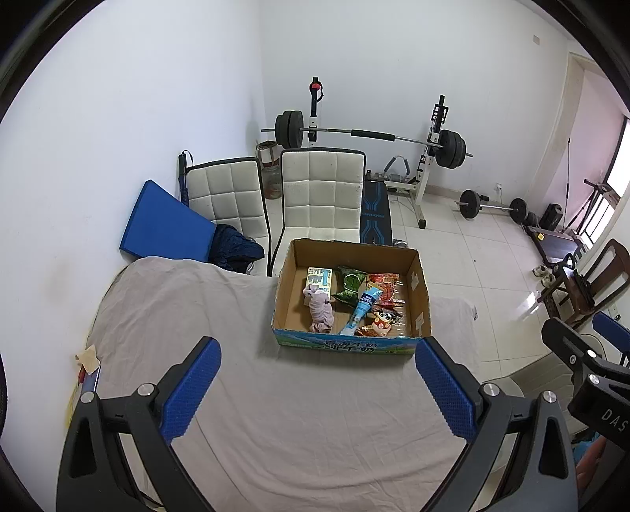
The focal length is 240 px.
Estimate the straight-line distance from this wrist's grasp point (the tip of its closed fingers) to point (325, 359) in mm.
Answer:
436

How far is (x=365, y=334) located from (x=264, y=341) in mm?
243

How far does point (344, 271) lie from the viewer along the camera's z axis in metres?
0.646

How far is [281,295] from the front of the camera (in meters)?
0.548

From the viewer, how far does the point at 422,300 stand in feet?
1.746

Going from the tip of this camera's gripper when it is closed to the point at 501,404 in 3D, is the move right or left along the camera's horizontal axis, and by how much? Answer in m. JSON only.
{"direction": "right", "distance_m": 0.066}

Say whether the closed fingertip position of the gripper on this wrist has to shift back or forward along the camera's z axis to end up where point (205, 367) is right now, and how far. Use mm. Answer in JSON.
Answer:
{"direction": "back", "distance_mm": 36}

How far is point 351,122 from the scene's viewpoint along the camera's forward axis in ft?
5.960

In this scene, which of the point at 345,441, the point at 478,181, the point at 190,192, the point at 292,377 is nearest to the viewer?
the point at 345,441

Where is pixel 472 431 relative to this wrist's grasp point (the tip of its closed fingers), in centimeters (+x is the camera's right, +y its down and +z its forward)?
(5.3, 2.2, -7.6)

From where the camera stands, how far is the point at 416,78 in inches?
55.01

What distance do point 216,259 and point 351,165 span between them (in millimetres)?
753

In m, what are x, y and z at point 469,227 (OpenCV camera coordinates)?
(1.462, -0.365, 1.965)

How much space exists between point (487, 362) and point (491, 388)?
1578 mm

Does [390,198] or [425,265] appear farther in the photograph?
[390,198]

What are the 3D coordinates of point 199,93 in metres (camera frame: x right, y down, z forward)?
(-0.603, -0.882, 0.894)

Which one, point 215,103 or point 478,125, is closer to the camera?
point 215,103

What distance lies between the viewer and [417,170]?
77.12 inches

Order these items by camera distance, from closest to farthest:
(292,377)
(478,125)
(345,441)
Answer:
1. (345,441)
2. (292,377)
3. (478,125)

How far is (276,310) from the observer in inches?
19.62

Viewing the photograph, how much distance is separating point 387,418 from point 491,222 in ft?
8.034

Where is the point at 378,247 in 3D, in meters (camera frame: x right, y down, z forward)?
(0.159, -0.044, 0.608)

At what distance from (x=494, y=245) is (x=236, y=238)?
2174mm

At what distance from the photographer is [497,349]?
47.02 inches

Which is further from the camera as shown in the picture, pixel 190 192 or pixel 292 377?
pixel 190 192

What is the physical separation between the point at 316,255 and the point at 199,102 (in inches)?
41.12

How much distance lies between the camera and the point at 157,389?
6.6 cm
